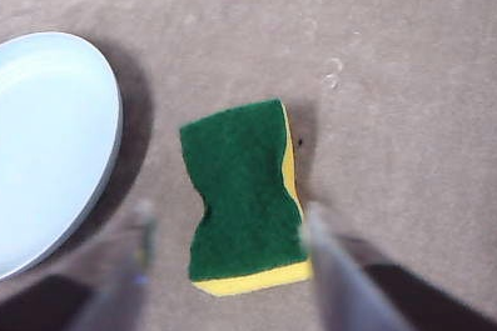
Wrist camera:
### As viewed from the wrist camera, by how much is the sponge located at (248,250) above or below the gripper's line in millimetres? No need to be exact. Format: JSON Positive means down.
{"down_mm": 100}

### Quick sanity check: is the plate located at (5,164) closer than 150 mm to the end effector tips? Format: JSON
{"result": false}

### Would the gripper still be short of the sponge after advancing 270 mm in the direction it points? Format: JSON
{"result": false}

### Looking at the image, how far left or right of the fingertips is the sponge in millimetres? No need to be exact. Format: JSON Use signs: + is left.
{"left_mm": -9}

